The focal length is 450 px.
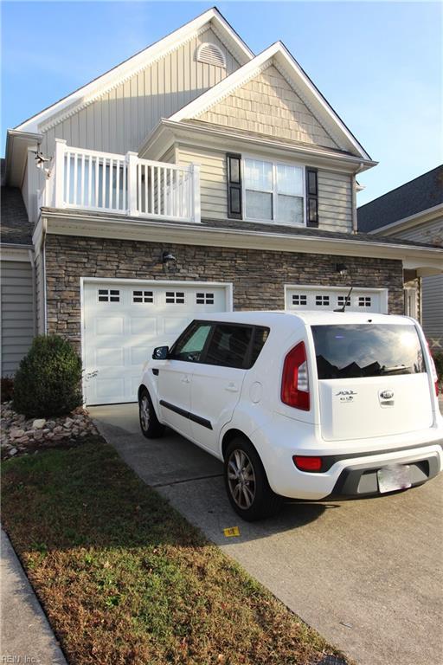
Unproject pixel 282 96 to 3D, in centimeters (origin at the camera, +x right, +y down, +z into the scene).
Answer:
(158, -610, 1169)

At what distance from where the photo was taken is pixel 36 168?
440 inches

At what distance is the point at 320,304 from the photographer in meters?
9.91

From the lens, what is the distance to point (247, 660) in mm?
2111

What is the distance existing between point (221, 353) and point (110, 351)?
435 cm

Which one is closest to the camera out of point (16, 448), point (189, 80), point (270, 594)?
point (270, 594)

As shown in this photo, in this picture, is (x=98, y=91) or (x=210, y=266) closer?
(x=210, y=266)

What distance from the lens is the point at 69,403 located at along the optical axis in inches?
271

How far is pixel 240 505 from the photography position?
365cm

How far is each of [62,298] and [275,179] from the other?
6.25 metres

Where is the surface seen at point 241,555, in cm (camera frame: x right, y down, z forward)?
(14, 153, 311)

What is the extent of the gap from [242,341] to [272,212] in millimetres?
7790

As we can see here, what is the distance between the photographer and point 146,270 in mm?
8234

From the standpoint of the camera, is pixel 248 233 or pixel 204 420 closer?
pixel 204 420

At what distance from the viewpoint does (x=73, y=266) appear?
302 inches

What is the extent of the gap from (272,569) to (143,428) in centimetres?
352

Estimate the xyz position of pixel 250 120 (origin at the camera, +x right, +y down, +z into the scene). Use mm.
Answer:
(723, -5275, 11266)

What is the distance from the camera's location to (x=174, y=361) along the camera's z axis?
5207mm

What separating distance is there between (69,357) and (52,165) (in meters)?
3.87

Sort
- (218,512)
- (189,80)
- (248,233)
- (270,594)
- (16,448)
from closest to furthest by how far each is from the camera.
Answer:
(270,594), (218,512), (16,448), (248,233), (189,80)

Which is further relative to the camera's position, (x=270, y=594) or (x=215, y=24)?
(x=215, y=24)

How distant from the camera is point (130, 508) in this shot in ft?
12.4

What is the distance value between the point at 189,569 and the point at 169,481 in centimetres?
158
